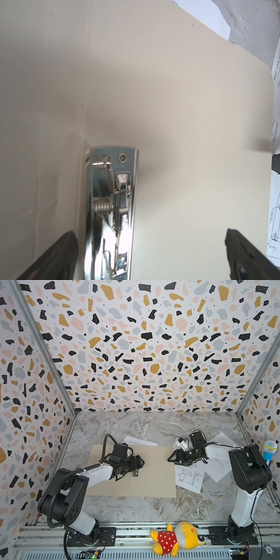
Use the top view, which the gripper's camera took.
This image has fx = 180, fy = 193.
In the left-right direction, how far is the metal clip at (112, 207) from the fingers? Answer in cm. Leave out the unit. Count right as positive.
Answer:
-2.3
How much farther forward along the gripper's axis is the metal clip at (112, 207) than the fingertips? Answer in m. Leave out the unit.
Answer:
0.020
